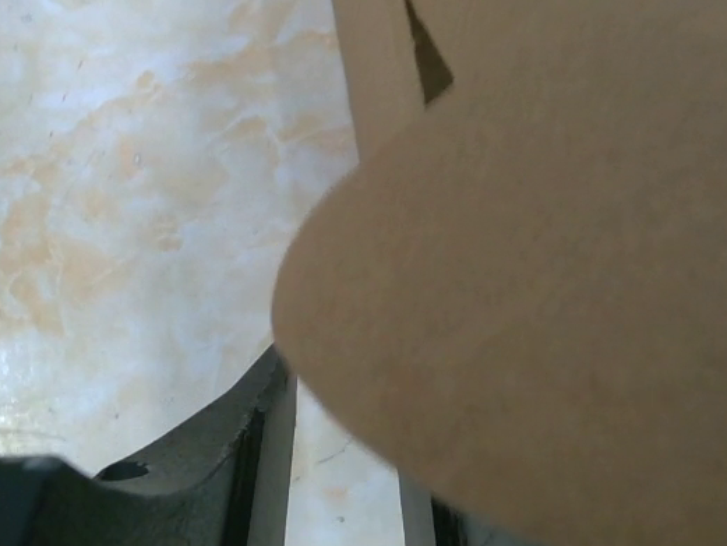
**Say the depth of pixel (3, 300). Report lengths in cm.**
18.2

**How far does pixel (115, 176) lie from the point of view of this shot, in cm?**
19.0

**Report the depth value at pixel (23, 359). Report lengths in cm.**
18.1

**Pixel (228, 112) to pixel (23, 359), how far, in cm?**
10.1

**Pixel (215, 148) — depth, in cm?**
19.6

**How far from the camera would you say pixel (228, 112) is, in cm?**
19.7

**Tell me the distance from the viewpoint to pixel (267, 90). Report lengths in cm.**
20.0

